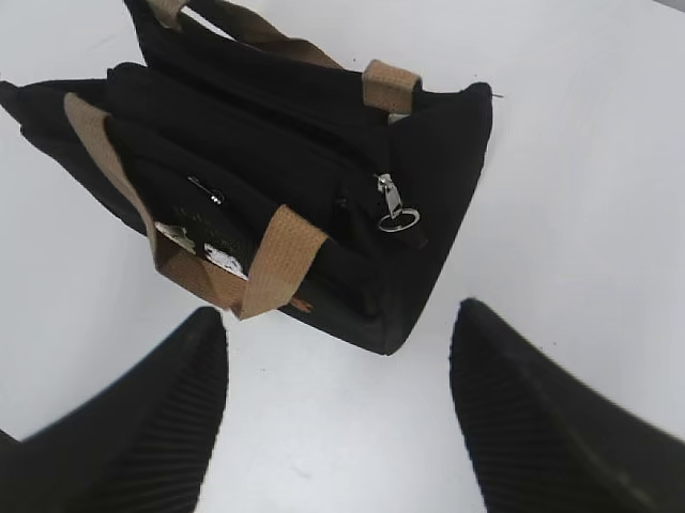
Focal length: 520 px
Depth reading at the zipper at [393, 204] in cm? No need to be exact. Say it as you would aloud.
Twenty-six centimetres

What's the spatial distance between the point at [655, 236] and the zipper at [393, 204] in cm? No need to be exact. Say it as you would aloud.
Twenty-five centimetres

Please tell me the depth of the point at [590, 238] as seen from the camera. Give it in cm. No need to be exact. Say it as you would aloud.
Forty centimetres

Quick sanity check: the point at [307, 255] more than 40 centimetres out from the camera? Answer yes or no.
No

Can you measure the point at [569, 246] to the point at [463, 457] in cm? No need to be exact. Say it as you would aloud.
Eighteen centimetres

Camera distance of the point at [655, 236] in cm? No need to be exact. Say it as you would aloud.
Forty centimetres

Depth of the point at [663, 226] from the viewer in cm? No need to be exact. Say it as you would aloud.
Forty centimetres

